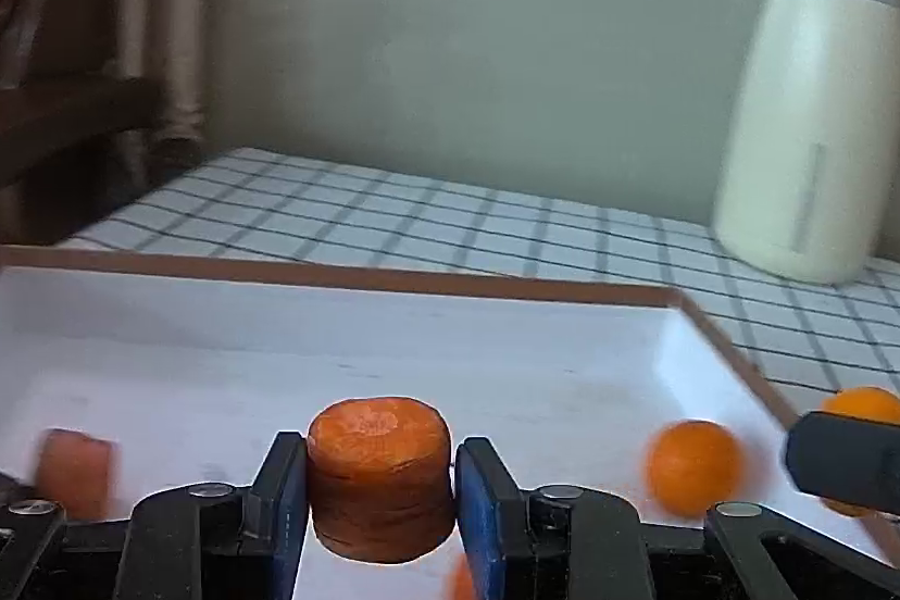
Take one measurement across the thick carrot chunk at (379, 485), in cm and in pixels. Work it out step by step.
Actual span ≈ 3.0 cm
Endpoints: (376, 398), (383, 564)
Span in the image = √((383 - 376)² + (564 - 398)²) = 166 px
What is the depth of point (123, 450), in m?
0.301
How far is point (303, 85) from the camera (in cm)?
75.7
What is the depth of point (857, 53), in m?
0.498
